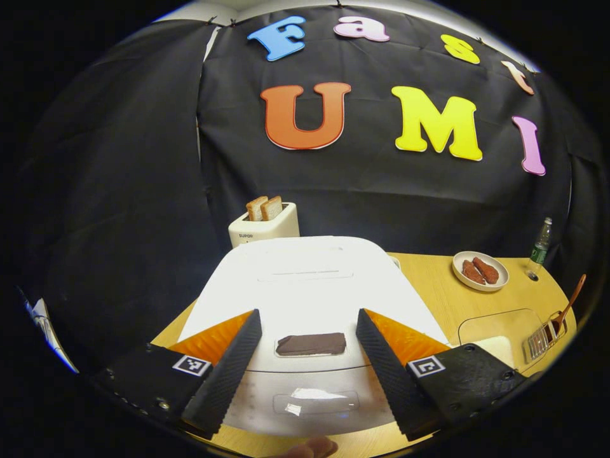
* **the spot at <255, 189> z-depth:** 666 millimetres
* **the spot at <379, 101> z distance from camera:** 486 millimetres
* **foreground pick, the spot at <455, 178> vs the spot at <332, 343>:** the spot at <332, 343>
* **the spot at <470, 133> depth value:** 424 millimetres
* **distance from camera to the spot at <354, 167>:** 576 millimetres
* **the spot at <197, 124> depth from viewpoint:** 596 millimetres
* **the spot at <379, 101> → the spot at <455, 178> length:** 372 millimetres
* **spatial distance the spot at <470, 133> to the spot at <354, 167>:** 445 millimetres
